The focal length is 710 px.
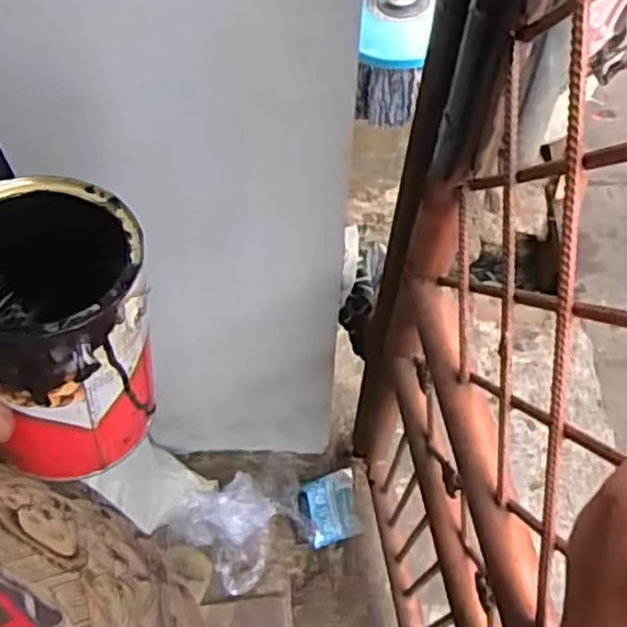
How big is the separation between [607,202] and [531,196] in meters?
0.212

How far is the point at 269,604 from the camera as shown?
131.1 cm

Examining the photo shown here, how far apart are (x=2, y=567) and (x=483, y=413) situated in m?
0.515

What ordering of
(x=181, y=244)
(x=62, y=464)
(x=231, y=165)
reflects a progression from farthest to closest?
(x=181, y=244) → (x=231, y=165) → (x=62, y=464)

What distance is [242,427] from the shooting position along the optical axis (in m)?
1.325

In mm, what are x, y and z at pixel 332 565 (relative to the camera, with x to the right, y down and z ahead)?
(35, 485, 1399)

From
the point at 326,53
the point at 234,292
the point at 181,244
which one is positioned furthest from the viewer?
the point at 234,292

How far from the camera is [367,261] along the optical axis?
1.090 m

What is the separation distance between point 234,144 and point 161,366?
475 millimetres

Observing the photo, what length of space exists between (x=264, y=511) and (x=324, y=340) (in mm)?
491

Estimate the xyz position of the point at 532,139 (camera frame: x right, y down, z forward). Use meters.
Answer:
(0.591, -0.471, 1.941)

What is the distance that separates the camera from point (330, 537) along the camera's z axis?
1.378 m

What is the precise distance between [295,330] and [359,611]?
0.648 meters

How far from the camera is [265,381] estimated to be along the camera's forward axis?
1.139m

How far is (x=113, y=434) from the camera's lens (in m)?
0.379

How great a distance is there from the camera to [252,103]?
2.125 feet

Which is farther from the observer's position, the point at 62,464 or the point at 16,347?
the point at 62,464

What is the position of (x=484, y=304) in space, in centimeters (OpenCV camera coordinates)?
(41.4, -2.2, 175.3)

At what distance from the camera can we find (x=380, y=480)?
4.235 feet

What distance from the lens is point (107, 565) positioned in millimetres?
372

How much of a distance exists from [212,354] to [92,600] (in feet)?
2.380

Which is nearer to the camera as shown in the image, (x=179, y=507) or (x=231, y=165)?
(x=231, y=165)
